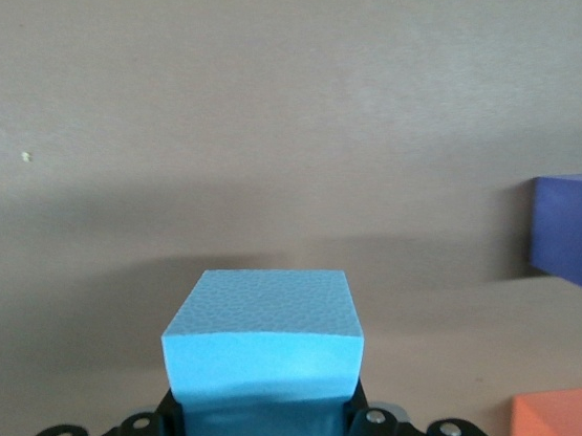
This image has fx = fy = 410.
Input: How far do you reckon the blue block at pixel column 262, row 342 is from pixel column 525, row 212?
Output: Measured in 3D, the distance from the blue block at pixel column 262, row 342 to pixel column 525, row 212 is 21.9 centimetres.
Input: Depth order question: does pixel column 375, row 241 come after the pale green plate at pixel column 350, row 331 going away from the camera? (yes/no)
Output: I don't see any pale green plate in this image.
